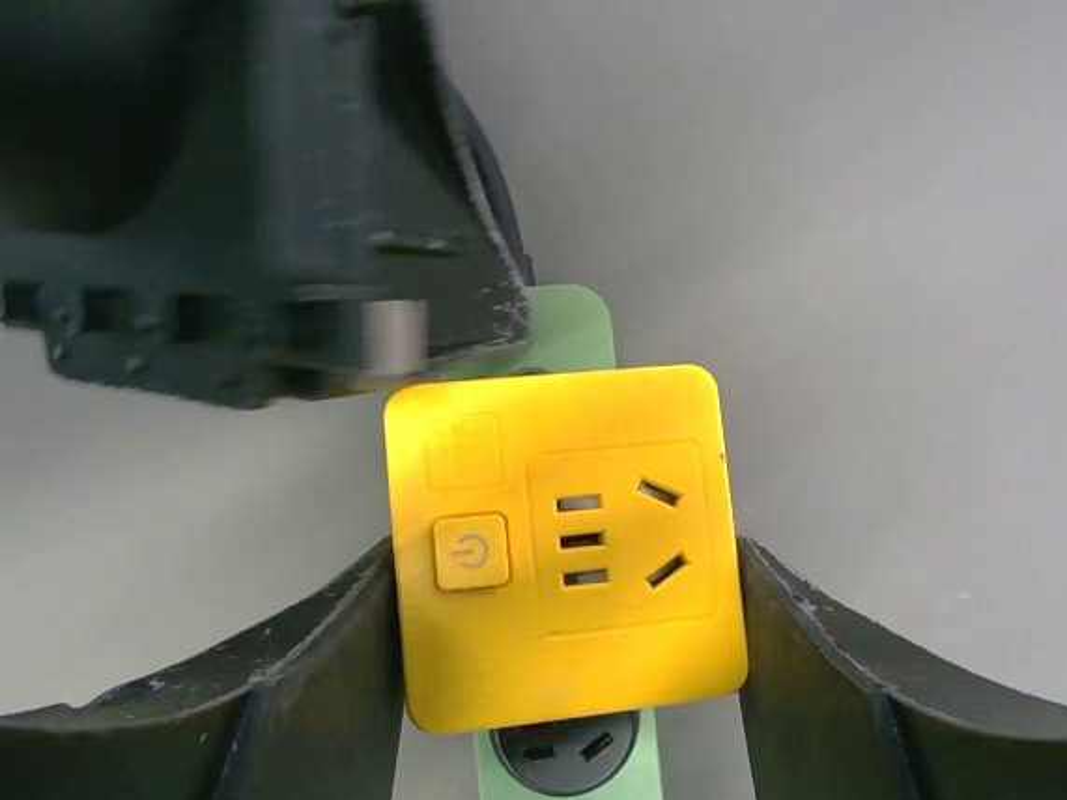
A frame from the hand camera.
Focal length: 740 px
Operator: With fake shallow focus locked on the nearest part of the scene, which of the yellow plug or the green socket strip would look crisper? Format: JSON
Robot: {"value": "the yellow plug"}
Operator: With y measured downward from the top of the image, whose center has the lower y number, the yellow plug or the green socket strip? Format: JSON
Robot: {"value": "the green socket strip"}
Operator: If a function returns true when its first argument is farther from the camera, does `check(the green socket strip, the yellow plug)` return true? Format: JSON
Robot: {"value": "yes"}
